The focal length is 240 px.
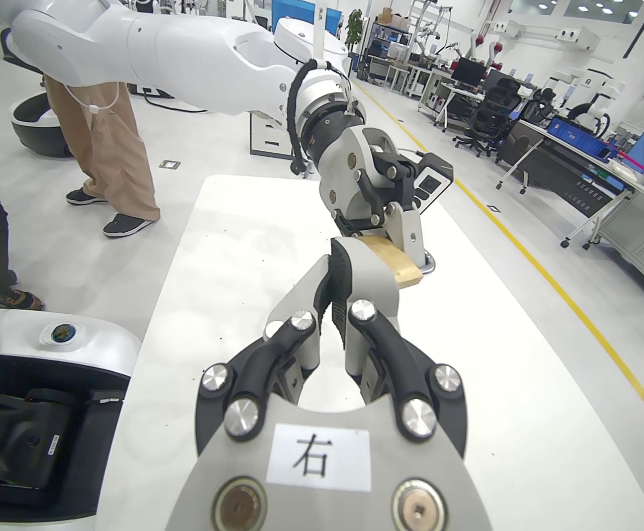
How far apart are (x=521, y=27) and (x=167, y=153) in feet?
23.80

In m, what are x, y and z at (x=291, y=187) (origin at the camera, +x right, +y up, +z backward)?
(-0.078, 0.159, -0.581)

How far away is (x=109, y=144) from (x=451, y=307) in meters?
1.47

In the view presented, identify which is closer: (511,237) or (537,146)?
(511,237)

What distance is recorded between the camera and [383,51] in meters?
4.89

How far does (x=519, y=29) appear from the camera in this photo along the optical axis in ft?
15.08

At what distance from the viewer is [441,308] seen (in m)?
0.39

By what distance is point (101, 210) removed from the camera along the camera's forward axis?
133.5cm

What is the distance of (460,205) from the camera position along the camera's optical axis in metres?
2.38

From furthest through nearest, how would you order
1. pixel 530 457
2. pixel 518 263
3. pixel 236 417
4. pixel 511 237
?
pixel 511 237 → pixel 518 263 → pixel 530 457 → pixel 236 417

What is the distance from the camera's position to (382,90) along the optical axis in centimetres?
549.4

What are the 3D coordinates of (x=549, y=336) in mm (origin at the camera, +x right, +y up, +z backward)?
(1317, -491, -1323)

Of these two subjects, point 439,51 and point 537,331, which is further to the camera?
point 439,51

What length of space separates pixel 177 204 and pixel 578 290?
293.3 centimetres

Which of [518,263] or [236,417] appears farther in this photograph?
[518,263]

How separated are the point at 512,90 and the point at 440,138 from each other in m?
1.20

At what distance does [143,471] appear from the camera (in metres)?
0.20

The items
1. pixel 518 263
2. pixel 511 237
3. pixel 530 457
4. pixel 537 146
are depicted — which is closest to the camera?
pixel 530 457

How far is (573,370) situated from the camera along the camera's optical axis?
1172 mm

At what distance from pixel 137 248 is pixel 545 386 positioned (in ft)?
5.14

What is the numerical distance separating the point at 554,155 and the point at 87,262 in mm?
4197

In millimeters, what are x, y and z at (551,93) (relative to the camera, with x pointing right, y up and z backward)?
(3401, 2387, -3278)

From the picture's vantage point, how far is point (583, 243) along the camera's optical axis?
2285mm
